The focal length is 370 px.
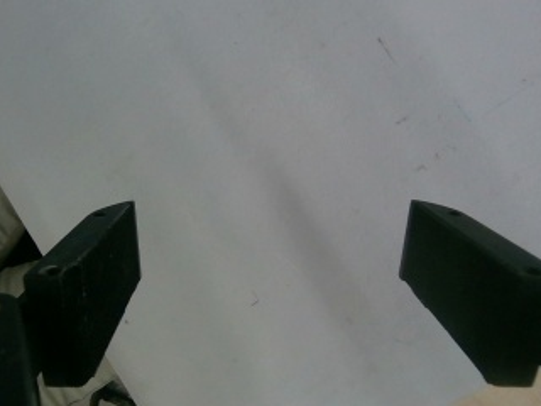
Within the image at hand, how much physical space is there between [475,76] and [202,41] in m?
0.148

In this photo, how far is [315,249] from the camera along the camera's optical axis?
0.681 feet

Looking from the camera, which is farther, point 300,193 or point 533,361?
point 300,193

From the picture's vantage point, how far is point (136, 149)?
8.32 inches

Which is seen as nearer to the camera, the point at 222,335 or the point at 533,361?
the point at 533,361

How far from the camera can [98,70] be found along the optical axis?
0.211 metres

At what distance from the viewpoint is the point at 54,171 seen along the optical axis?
0.702ft

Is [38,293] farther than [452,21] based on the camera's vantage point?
No

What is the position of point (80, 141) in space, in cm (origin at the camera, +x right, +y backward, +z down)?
(-11.6, -21.3, -3.8)

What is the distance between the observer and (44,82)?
0.699ft

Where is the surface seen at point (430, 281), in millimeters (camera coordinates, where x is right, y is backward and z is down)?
(39, -95, 19)

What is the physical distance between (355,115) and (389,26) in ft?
0.165

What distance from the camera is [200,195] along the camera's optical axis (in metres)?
0.210

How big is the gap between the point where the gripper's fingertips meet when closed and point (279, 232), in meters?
0.096

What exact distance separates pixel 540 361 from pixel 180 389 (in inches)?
7.63

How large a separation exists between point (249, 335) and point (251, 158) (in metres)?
0.102

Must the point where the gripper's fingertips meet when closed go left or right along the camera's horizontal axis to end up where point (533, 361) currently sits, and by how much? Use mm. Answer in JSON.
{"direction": "right", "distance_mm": 50}

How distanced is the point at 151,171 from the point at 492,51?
0.194m

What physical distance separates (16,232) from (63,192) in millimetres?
247

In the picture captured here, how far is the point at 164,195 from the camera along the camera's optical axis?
211mm

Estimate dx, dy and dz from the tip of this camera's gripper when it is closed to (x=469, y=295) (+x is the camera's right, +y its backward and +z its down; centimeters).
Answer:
(4.4, 3.1, 1.3)

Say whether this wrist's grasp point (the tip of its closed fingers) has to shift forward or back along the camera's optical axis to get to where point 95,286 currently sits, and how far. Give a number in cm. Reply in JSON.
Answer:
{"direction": "back", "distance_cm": 4.0}

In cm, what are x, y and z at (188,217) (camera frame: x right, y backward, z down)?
(-4.8, -21.1, 0.8)

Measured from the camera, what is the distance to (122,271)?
0.088m

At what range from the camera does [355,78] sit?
8.02 inches
